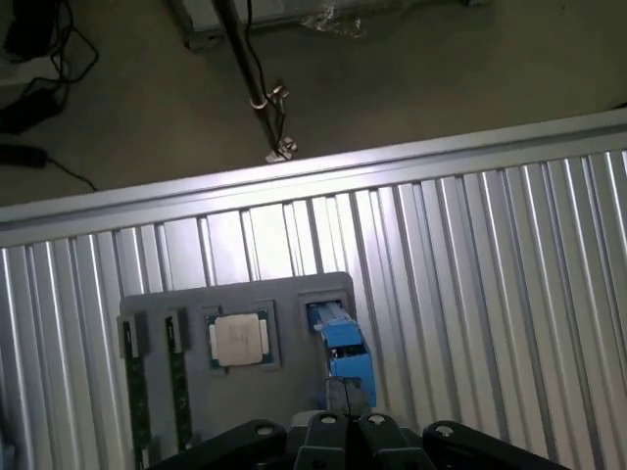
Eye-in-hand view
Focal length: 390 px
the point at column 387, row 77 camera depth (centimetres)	119.1
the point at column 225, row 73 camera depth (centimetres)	119.8
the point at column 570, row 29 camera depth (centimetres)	122.6
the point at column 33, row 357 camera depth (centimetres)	34.1
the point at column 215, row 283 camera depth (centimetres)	34.7
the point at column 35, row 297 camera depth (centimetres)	34.4
